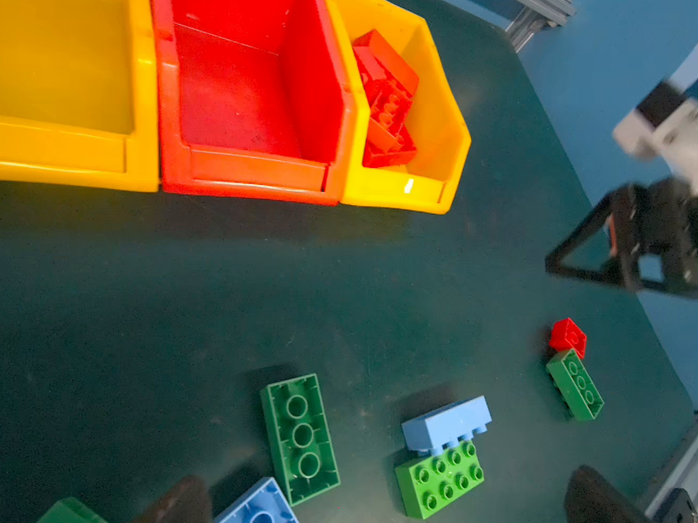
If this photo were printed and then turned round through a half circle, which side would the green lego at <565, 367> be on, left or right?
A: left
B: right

A

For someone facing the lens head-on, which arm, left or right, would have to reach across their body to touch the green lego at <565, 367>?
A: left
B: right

B

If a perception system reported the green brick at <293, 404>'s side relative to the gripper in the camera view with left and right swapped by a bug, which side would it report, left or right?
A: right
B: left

A

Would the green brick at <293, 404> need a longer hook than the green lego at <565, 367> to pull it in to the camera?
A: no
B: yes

A

